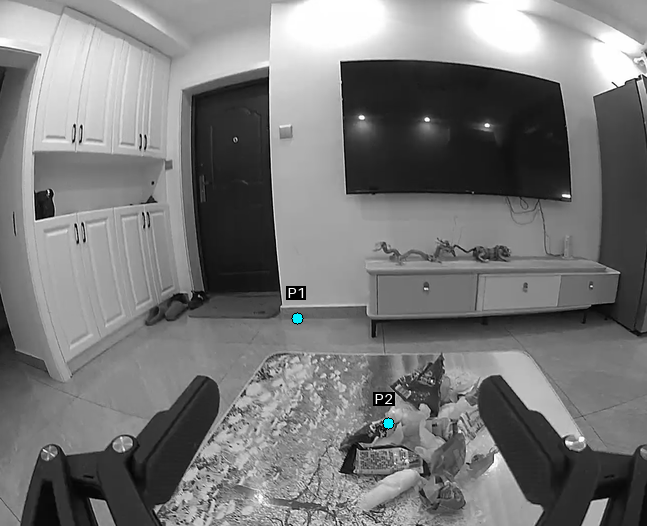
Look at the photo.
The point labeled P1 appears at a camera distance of seven feet.
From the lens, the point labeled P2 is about one foot away.
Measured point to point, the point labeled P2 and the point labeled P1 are six feet apart.
